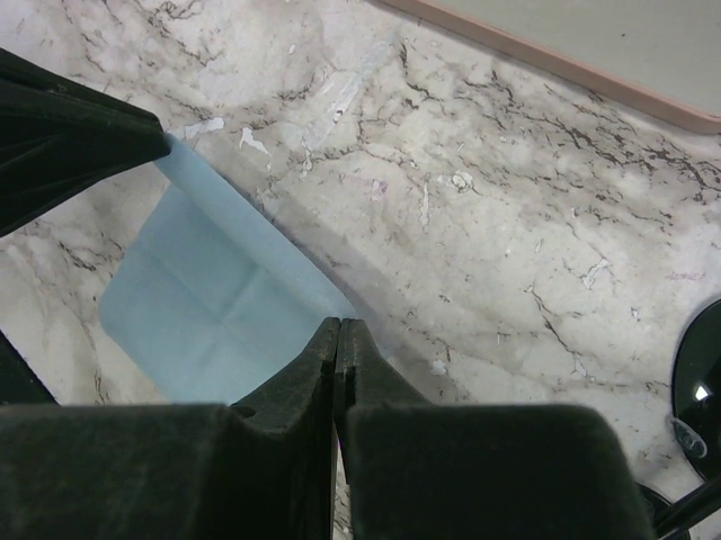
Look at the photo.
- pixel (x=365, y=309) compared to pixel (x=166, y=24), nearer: Pixel (x=365, y=309)
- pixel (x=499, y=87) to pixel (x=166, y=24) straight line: 17 centimetres
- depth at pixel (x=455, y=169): 17 centimetres
